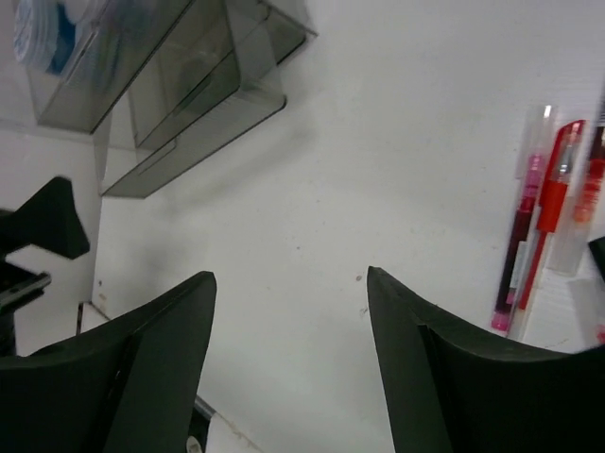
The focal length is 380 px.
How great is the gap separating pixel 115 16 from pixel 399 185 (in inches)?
9.83

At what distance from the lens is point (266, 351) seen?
37.8 centimetres

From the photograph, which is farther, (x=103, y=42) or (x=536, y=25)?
(x=103, y=42)

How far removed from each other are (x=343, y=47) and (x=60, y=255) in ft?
0.98

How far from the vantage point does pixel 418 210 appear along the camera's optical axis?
27.9cm

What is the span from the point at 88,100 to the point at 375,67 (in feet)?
0.88

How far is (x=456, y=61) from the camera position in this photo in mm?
263

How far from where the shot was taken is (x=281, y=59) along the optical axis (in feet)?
1.21

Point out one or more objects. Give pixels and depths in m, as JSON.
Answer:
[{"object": "red pens", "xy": [547, 217], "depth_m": 0.219}]

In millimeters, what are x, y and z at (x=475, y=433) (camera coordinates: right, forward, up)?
(28, 62, -34)

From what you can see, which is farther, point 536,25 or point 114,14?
point 114,14

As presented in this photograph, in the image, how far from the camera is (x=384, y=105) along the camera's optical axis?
29.9 centimetres

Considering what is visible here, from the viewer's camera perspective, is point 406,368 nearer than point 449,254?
Yes

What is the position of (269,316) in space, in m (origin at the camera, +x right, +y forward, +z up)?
(-0.035, 0.376, -0.088)

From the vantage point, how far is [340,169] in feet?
1.06

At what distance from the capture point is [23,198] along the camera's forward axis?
58.4 cm

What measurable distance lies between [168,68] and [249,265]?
0.676ft

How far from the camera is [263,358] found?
1.249 feet
